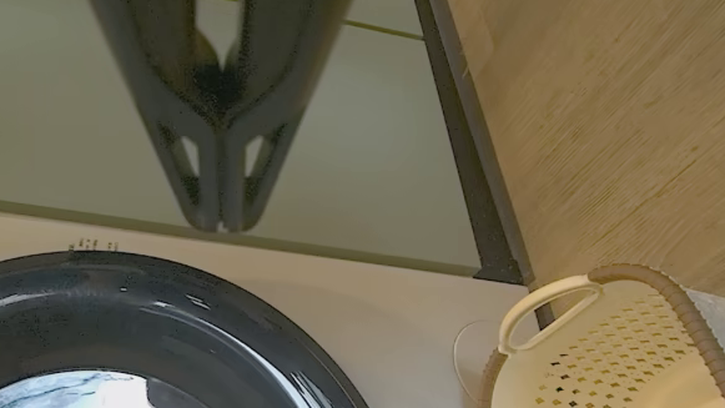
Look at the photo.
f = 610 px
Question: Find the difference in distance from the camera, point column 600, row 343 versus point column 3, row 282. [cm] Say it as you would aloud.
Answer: Ten centimetres

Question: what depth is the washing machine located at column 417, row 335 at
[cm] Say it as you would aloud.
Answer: Sixty-three centimetres

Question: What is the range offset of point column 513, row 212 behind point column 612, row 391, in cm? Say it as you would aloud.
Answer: Twenty-seven centimetres

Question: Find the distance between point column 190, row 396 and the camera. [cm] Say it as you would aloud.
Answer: Forty-eight centimetres

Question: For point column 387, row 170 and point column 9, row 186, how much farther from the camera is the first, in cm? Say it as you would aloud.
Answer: Twenty-two centimetres

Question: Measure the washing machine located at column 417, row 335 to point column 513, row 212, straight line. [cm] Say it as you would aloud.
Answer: Twenty-eight centimetres

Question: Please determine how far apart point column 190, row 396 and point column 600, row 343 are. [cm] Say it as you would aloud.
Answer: Thirty-four centimetres

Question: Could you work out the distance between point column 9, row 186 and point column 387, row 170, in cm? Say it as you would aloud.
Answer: Forty-three centimetres

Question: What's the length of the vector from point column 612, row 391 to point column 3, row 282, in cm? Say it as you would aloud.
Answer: Fifty-three centimetres

